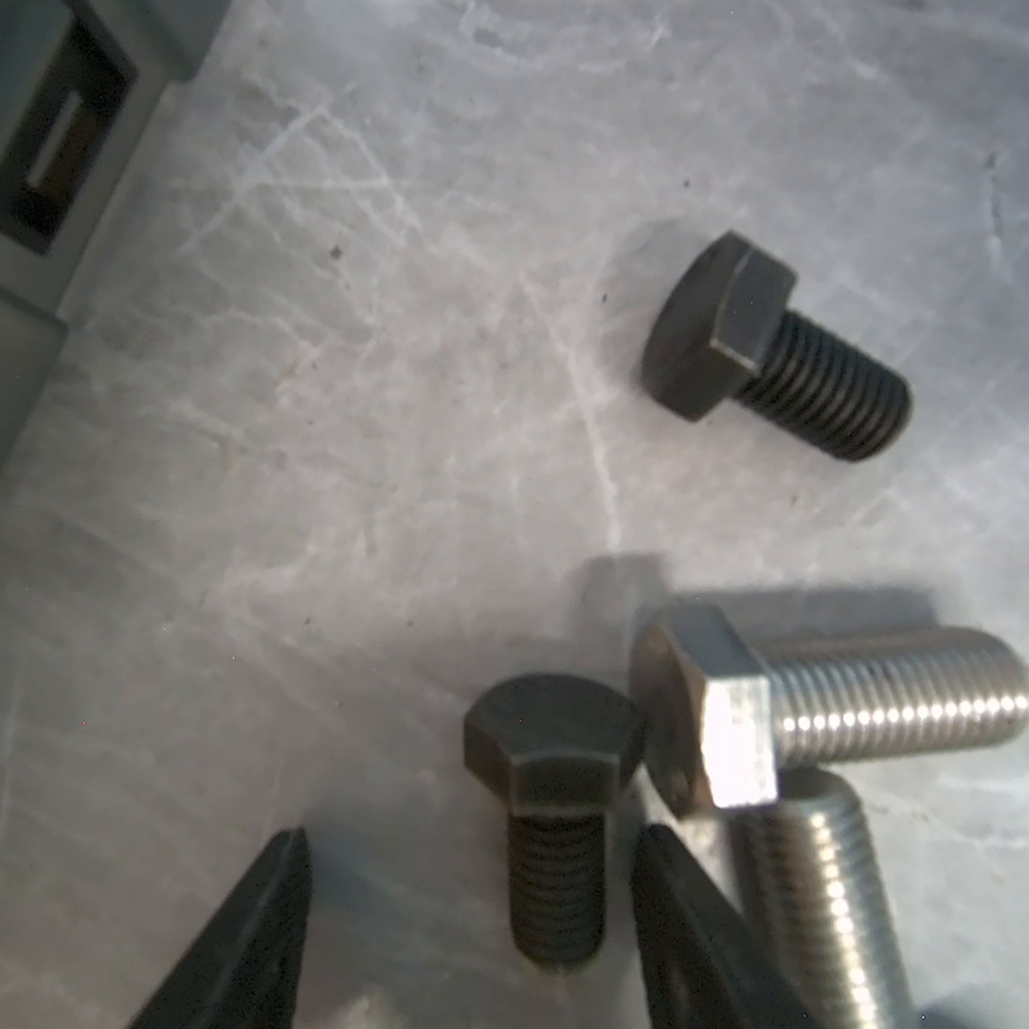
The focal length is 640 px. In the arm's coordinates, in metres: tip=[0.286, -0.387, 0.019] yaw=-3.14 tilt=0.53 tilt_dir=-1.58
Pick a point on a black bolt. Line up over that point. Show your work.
Black bolt: at (550, 731)
Spot straight below the gripper: (470, 857)
Error right in the image ≈ 0.010 m
Error up in the image ≈ 0.023 m
Image right, in the arm's axes = (cos(yaw), sin(yaw)) = (cos(-3.14), sin(-3.14)) = (-1.000, -0.002)
Image up, in the arm's axes = (-sin(yaw), cos(yaw)) = (0.002, -1.000)
Move = error right · image right + error up · image up = 0.010 · (-1.000, -0.002) + 0.023 · (0.002, -1.000) = (-0.010, -0.023) m
Goal = tip + move = (0.286, -0.387) + (-0.010, -0.023) = (0.276, -0.410) m
Distance to move = √((-0.010)² + (-0.023)²) = 0.025 m
Lined up before moving (within 0.02 m)? 0.025 ≥ 0.02, so no
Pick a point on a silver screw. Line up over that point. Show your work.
Silver screw: at (797, 703)
Spot straight below the gripper: (470, 857)
Error right in the image ≈ 0.041 m
Error up in the image ≈ 0.026 m
Image right, in the arm's axes = (cos(yaw), sin(yaw)) = (cos(-3.14), sin(-3.14)) = (-1.000, -0.002)
Image up, in the arm's axes = (-sin(yaw), cos(yaw)) = (0.002, -1.000)
Move = error right · image right + error up · image up = 0.041 · (-1.000, -0.002) + 0.026 · (0.002, -1.000) = (-0.041, -0.026) m
Goal = tip + move = (0.286, -0.387) + (-0.041, -0.026) = (0.245, -0.413) m
Distance to move = √((-0.041)² + (-0.026)²) = 0.049 m
Lined up before moving (within 0.02 m)? 0.049 ≥ 0.02, so no
